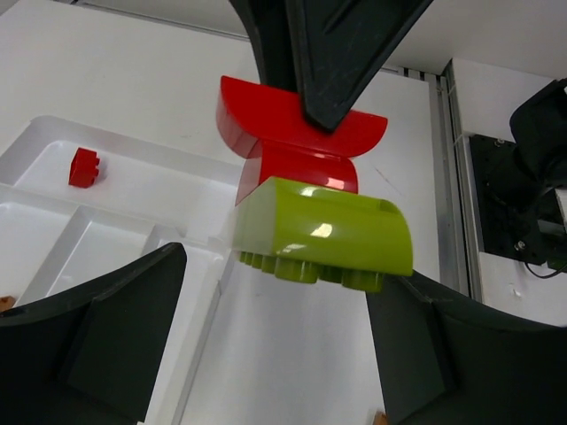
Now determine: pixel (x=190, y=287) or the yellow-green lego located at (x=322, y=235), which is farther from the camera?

pixel (x=190, y=287)

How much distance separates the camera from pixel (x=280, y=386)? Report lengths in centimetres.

31.4

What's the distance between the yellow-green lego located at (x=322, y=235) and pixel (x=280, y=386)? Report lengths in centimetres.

28.5

